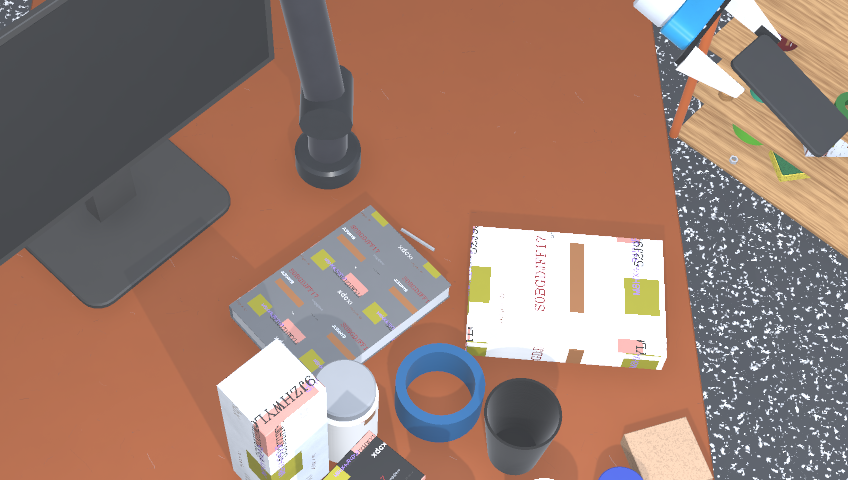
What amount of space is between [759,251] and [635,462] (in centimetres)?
135.1

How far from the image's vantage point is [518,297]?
1530 millimetres

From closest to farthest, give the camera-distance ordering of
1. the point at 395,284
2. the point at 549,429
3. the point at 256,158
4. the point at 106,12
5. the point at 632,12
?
the point at 106,12, the point at 549,429, the point at 395,284, the point at 256,158, the point at 632,12

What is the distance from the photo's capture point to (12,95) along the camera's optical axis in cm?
129.8

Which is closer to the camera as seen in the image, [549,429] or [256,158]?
[549,429]

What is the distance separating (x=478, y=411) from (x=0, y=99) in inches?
23.30

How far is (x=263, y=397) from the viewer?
4.112 feet

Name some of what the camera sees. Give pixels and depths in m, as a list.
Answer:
- monitor [105, 119]: 1.442 m
- phone [790, 95]: 1.500 m

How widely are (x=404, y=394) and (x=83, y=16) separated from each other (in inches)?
20.23

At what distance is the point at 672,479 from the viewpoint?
1.43 meters

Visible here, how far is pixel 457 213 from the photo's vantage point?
5.333 feet

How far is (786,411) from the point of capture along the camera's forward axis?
98.87 inches

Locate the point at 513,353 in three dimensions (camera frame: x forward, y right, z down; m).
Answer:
(1.514, 0.101, 0.129)

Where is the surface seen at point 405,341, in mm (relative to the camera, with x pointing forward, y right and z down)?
(1530, -21, 116)

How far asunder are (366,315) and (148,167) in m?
0.34

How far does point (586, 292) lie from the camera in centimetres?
153.7

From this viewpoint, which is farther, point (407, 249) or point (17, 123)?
point (407, 249)

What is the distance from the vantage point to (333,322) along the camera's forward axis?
59.33 inches
